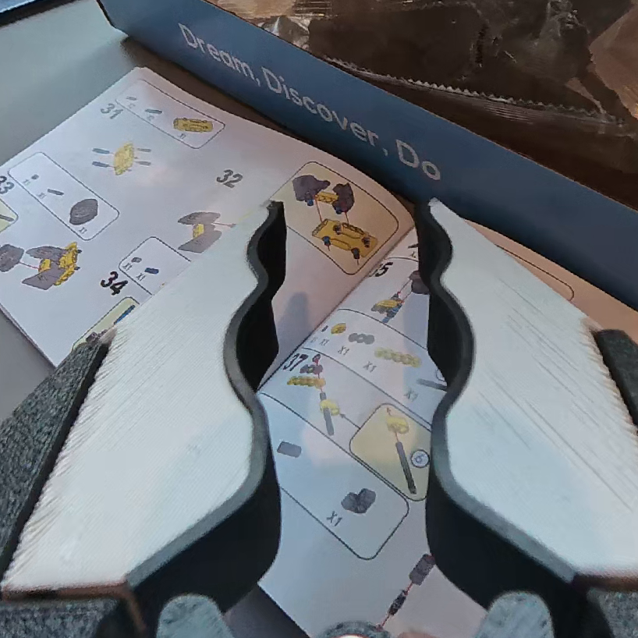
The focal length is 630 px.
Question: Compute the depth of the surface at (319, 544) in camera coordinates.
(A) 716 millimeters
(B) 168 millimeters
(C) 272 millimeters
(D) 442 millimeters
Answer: (B)

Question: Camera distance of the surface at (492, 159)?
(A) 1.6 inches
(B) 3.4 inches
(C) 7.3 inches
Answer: (C)

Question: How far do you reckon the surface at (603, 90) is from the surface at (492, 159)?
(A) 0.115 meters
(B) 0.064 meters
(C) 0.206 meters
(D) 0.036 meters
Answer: (D)

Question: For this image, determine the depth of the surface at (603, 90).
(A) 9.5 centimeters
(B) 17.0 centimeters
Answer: (B)

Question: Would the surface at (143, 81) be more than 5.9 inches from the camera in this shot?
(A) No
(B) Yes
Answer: (B)

